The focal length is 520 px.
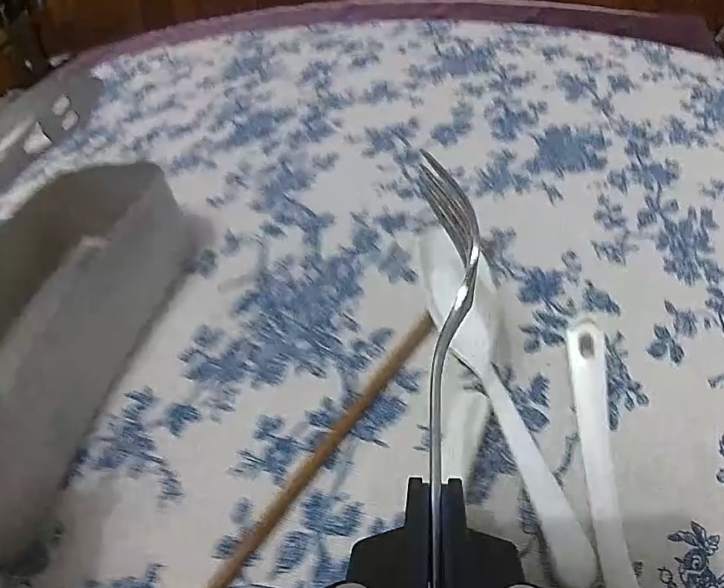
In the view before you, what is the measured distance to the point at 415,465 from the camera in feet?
0.568

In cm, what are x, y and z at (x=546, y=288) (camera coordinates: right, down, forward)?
(8.2, -0.4, 22.1)

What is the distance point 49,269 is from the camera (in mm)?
303

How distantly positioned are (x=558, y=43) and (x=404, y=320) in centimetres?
38.7

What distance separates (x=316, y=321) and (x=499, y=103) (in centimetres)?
23.2

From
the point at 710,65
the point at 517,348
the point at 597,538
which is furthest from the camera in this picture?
the point at 710,65

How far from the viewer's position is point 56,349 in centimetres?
18.9

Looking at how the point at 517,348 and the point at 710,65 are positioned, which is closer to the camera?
the point at 517,348

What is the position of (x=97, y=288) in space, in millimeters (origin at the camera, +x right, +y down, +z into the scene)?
(-119, -6, 210)

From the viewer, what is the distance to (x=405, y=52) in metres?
0.458

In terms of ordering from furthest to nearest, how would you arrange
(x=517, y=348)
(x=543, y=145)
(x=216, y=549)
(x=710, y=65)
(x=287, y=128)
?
(x=710, y=65), (x=287, y=128), (x=543, y=145), (x=517, y=348), (x=216, y=549)

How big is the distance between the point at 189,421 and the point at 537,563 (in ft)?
0.481

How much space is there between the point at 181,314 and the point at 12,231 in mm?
143

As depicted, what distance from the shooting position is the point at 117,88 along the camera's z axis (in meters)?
0.582

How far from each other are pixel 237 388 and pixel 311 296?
5.6cm

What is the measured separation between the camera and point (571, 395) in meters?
0.181

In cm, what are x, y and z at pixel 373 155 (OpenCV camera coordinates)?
(0.6, -8.9, 32.4)

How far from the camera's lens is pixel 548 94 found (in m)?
0.361

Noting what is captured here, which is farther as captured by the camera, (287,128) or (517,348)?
(287,128)

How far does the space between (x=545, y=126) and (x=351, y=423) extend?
246 mm

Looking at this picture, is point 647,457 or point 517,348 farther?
point 517,348

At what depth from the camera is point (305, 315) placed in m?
0.233

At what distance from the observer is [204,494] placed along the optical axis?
7.05 inches
